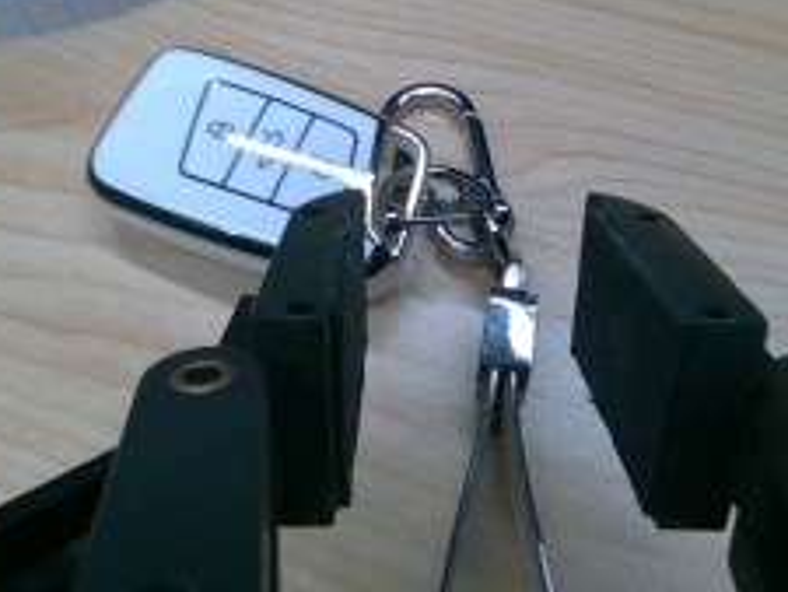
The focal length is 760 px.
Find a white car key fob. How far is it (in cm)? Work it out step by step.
Location: (225, 145)
Opposite edges: (229, 262), (288, 82)
Size in pixels = sqrt((288 - 229)^2 + (262 - 82)^2) = 189 px
True size ≈ 3.8 cm
Depth = focal length * true size / size in pixels = 760 * 3.8 / 189 = 15.3 cm
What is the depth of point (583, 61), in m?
0.18
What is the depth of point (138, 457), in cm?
6.0
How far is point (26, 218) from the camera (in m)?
0.16
